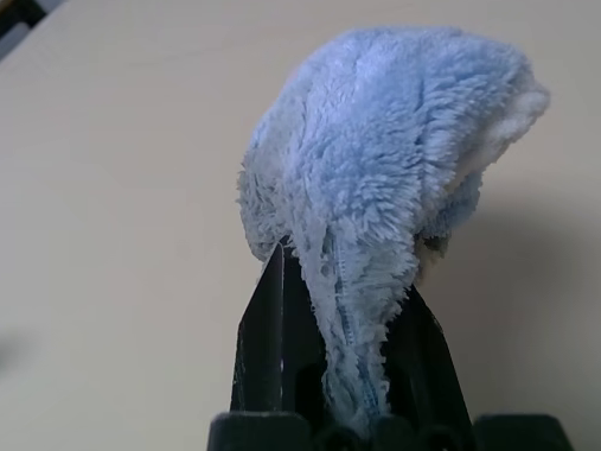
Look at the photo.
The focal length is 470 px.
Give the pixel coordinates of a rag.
[381, 164]
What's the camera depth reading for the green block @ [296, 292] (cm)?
Green block not found
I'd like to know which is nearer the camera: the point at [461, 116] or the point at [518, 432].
point at [518, 432]
